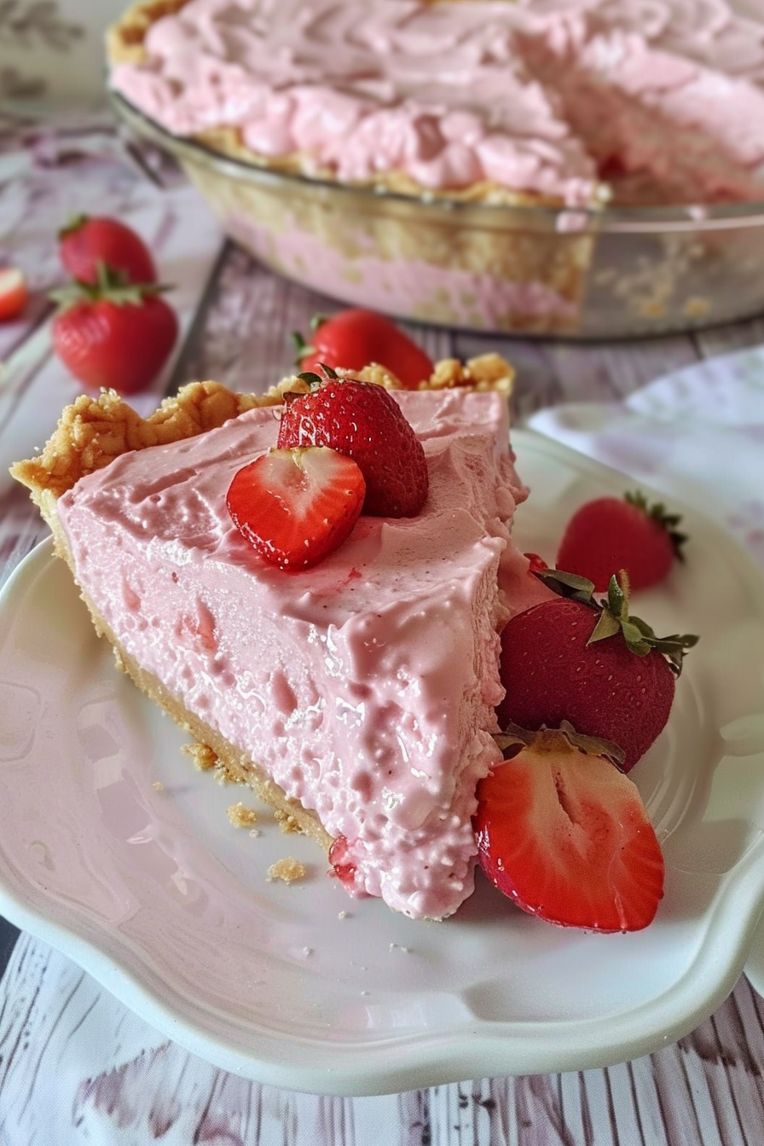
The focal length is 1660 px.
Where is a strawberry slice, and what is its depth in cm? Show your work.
Position in the image: (568, 832)
Endpoints: (502, 736), (634, 928)
Span in pixels = √((634 − 502)² + (928 − 736)²) = 233 px
True span ≈ 3.9 cm
Distance = focal length × true span / span in pixels = 1660 × 3.9 / 233 = 27.8 cm
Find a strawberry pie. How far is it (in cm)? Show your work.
Position in the image: (310, 626)
Endpoints: (109, 392), (476, 855)
Span in pixels = √((476 − 109)² + (855 − 392)²) = 591 px
True span ≈ 10.7 cm
Distance = focal length × true span / span in pixels = 1660 × 10.7 / 591 = 30.1 cm
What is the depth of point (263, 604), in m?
0.29
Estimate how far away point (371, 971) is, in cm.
28.2
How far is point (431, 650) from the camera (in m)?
0.28
